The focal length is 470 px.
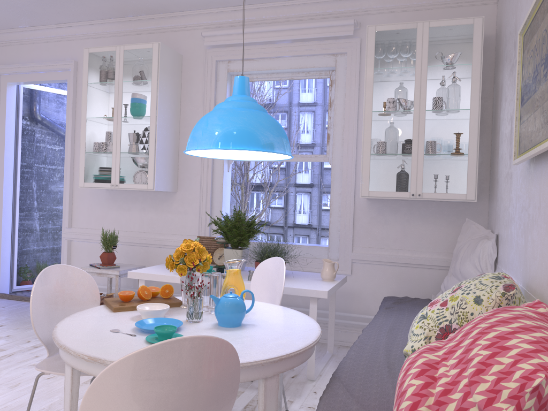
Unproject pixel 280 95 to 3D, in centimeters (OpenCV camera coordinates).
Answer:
(6, -101, 438)

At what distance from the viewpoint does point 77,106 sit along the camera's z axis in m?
4.93

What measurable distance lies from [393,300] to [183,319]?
1829mm

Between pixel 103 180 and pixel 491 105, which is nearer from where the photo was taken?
pixel 491 105

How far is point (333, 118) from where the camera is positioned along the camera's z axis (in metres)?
4.21

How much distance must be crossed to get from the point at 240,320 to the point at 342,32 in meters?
2.81

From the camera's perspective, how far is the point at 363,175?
11.8ft

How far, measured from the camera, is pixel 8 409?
257cm

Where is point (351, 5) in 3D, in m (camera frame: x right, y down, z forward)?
(0.66, -1.69, 4.01)

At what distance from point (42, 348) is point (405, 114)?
324cm

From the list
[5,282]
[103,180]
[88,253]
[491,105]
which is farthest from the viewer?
[5,282]

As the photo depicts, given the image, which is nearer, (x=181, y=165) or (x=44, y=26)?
(x=181, y=165)

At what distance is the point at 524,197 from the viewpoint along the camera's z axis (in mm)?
2291

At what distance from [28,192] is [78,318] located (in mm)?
4079

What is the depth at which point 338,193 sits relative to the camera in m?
4.09

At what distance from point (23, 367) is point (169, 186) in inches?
74.8

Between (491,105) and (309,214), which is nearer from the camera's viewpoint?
(491,105)

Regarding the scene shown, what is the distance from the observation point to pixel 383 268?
394cm

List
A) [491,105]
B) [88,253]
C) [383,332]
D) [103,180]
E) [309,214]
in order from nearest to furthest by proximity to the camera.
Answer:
1. [383,332]
2. [491,105]
3. [103,180]
4. [88,253]
5. [309,214]

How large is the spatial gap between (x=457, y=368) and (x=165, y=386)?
785 mm

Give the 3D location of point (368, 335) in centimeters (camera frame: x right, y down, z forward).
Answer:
(51, 70, 256)

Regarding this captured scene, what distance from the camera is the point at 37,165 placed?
18.5 feet

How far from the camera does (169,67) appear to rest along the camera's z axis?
14.2 feet
